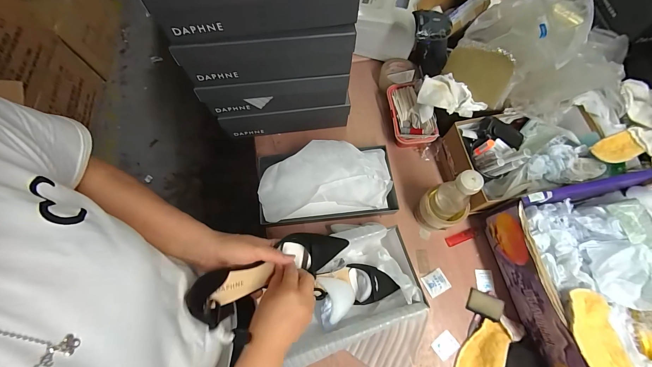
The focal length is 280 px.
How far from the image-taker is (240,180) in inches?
56.76

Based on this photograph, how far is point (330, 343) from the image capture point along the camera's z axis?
47.6cm

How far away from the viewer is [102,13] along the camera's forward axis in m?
1.507

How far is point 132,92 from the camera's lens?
152.7 cm

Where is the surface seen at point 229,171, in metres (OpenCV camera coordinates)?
(-0.497, -0.061, 1.448)

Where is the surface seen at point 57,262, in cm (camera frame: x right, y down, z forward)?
(-19.7, 5.8, 20.7)

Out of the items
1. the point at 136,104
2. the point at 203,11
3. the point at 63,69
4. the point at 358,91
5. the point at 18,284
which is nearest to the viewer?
the point at 18,284

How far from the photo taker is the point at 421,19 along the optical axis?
1.956ft

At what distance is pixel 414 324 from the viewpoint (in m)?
0.506

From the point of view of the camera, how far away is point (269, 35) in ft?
1.466

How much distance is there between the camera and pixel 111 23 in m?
1.541

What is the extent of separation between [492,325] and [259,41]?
67.5 cm

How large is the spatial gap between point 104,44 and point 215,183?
95.9cm

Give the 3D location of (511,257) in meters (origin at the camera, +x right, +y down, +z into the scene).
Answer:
(0.361, 0.144, 0.546)

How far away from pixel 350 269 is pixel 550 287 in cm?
33.6

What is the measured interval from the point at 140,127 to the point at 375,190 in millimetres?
1394

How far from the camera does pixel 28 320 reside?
182 millimetres

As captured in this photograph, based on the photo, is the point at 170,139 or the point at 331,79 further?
the point at 170,139

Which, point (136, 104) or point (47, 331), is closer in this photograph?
point (47, 331)

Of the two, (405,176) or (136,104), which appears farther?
(136,104)

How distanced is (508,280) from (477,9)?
0.624 m

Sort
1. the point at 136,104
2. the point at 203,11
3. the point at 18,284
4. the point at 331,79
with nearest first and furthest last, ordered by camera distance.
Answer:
the point at 18,284
the point at 203,11
the point at 331,79
the point at 136,104

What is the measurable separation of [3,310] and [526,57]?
2.576 feet
